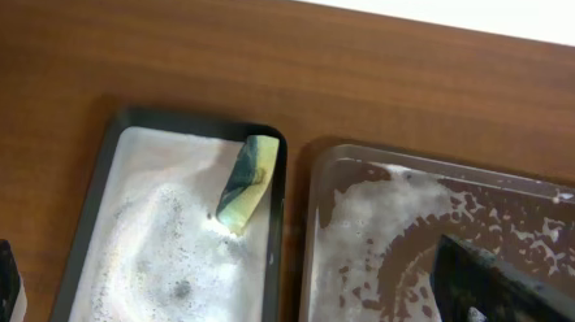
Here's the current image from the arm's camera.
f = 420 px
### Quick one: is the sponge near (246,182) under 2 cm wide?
No.

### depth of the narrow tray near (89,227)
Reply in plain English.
Close to 41 cm.

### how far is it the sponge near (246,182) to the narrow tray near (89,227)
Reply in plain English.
Estimated: 16 cm.

